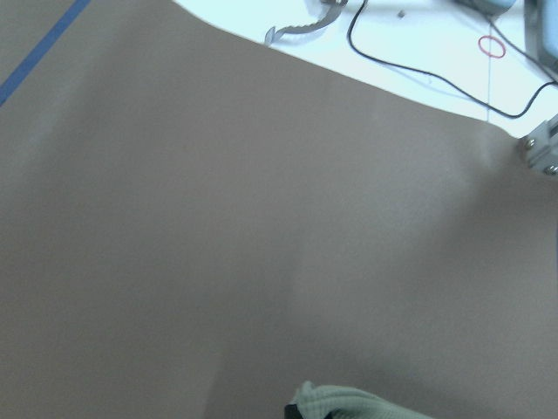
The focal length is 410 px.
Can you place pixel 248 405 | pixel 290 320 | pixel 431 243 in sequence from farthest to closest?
pixel 431 243
pixel 290 320
pixel 248 405

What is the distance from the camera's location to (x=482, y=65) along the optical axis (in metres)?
0.550

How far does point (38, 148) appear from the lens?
0.246 meters

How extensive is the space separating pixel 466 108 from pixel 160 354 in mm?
466

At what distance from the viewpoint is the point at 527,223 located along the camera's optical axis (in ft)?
0.971

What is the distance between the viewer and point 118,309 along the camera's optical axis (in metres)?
0.214

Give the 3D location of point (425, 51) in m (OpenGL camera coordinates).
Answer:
(0.193, 0.214, -0.538)

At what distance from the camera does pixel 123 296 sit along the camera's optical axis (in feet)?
0.713

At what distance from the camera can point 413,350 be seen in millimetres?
236

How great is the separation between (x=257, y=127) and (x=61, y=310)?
16.6 centimetres

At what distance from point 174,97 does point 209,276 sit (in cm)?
13.3

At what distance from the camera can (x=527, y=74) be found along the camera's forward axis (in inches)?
22.04

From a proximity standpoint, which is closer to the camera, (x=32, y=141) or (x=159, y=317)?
(x=159, y=317)

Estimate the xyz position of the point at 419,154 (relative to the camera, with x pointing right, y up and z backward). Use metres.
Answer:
(0.106, 0.044, -0.306)

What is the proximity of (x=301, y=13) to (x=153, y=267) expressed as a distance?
422 millimetres

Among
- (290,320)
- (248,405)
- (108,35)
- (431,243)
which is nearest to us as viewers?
(248,405)

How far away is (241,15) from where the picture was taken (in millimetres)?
498

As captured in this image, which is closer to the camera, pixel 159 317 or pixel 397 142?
pixel 159 317

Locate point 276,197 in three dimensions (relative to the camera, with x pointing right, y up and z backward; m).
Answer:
(-0.002, 0.009, -0.264)

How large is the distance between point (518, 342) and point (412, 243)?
0.087m

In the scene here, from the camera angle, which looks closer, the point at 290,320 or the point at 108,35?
the point at 290,320

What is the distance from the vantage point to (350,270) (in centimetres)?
25.1

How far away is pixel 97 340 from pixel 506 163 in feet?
1.020
